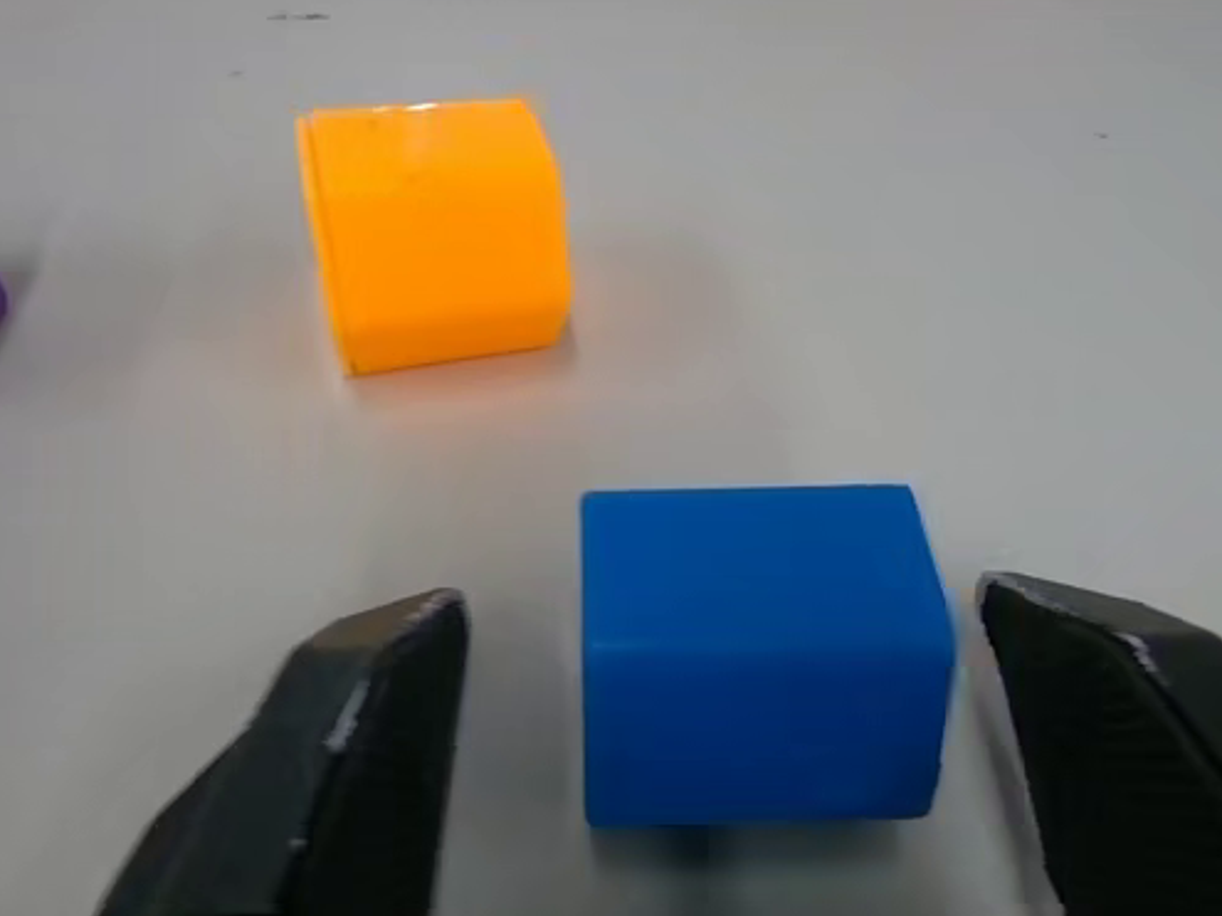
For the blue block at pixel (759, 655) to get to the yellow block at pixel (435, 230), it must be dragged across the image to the left.
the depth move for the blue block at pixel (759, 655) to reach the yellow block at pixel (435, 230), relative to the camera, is farther
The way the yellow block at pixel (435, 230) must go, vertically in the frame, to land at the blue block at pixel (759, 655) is down.
